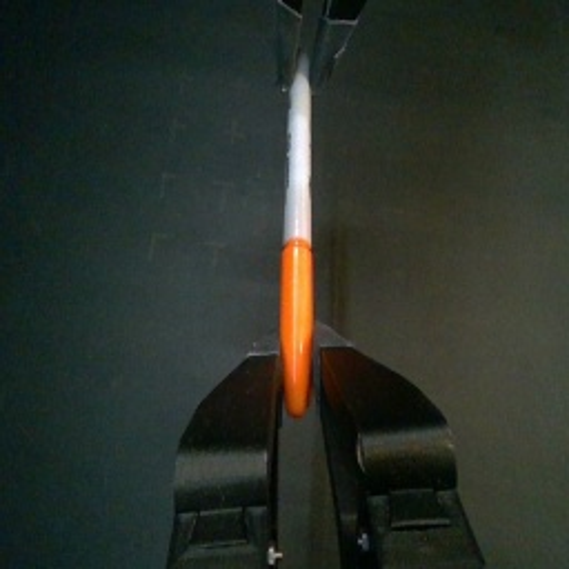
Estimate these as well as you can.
**What is the depth value of the point at column 114, row 318?**
Around 28.3 centimeters.

**Distance of the point at column 178, row 232 from the lens?**
I'd estimate 30.2 centimeters.

**How distant is the point at column 178, row 232 from the point at column 527, row 347?**
Best guess: 29.7 centimeters.

**the depth at the point at column 494, row 116?**
33.1 centimeters.

**What's the distance from my viewpoint to the point at column 527, row 347?**
27.7 centimeters or so.

**What's the distance between the point at column 114, row 318 and the point at column 494, row 116?**
Roughly 37.3 centimeters.

